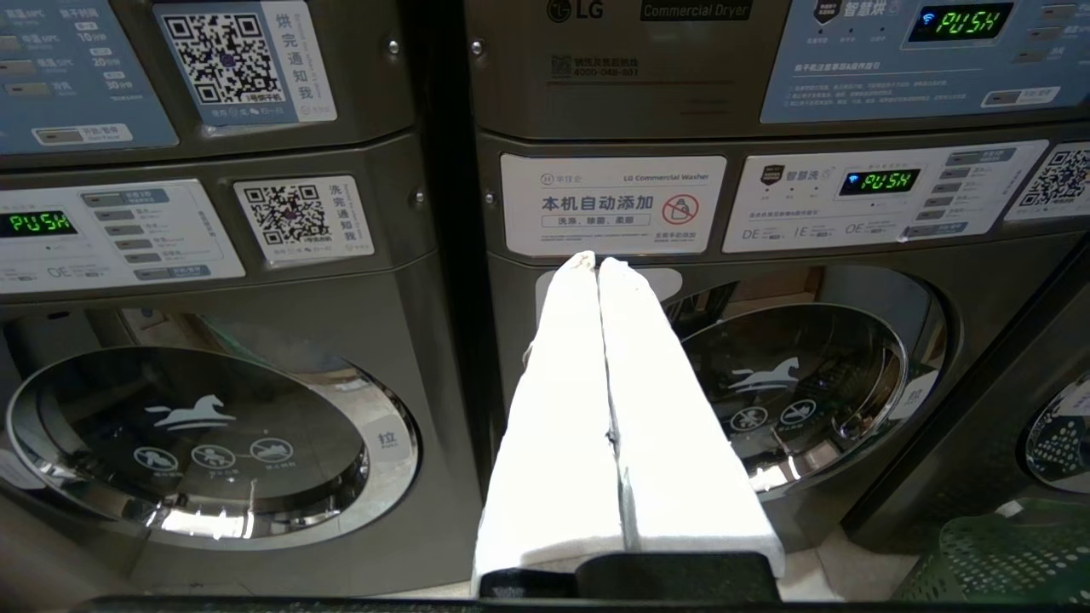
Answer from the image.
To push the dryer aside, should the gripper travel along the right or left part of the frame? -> right
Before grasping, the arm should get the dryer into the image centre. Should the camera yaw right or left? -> right
